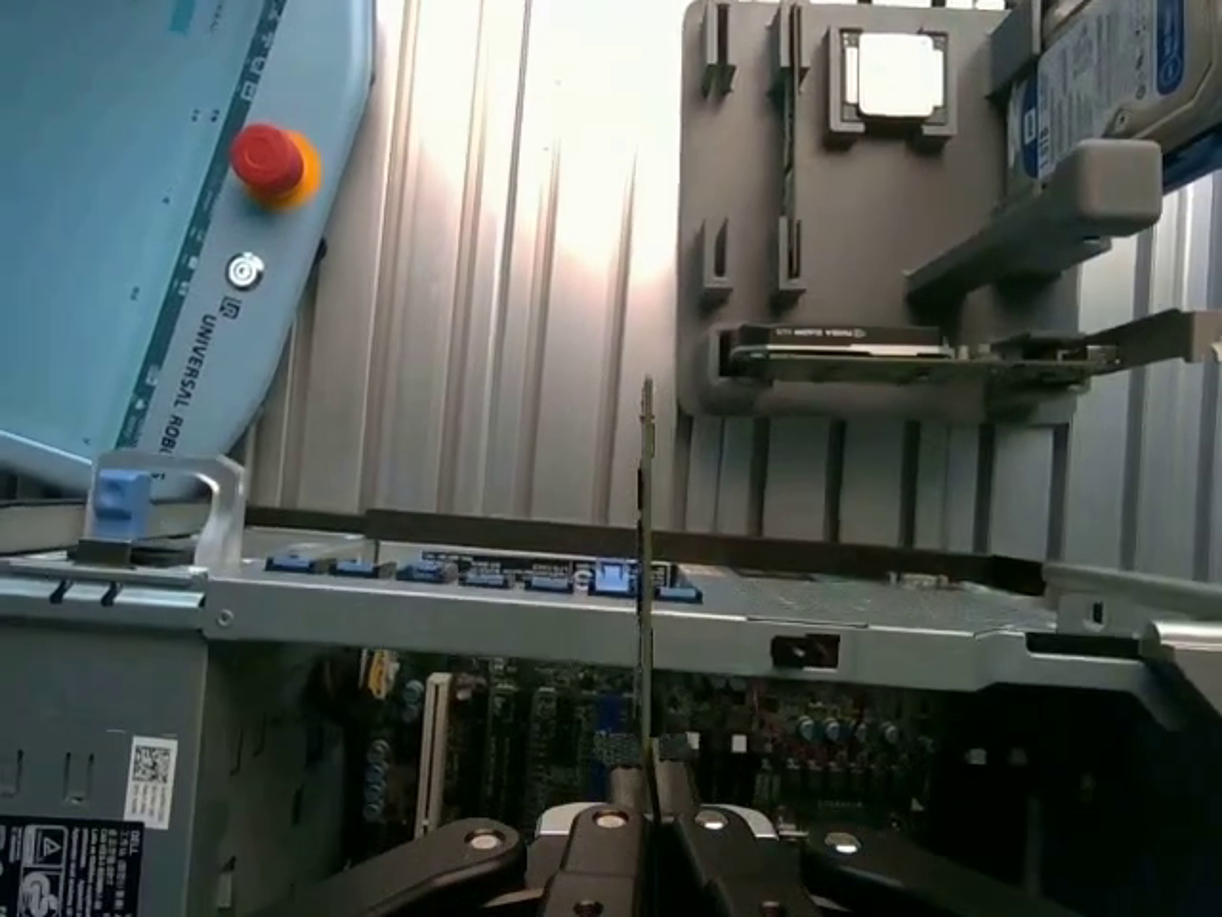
What is the position of the blue label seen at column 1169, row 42 expressed in the camera frame? Axes: x right, y down, z forward. Answer in cm. (20.9, -15.9, 27.9)
What is the 3D position of the red stop button relative to the camera, given as x, y, z in cm with axes x right, y down, z forward? (-15.1, -13.7, 32.6)
camera frame is x right, y down, z forward. where is the square silver processor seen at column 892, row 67, in cm? (14.3, -20.1, 37.5)
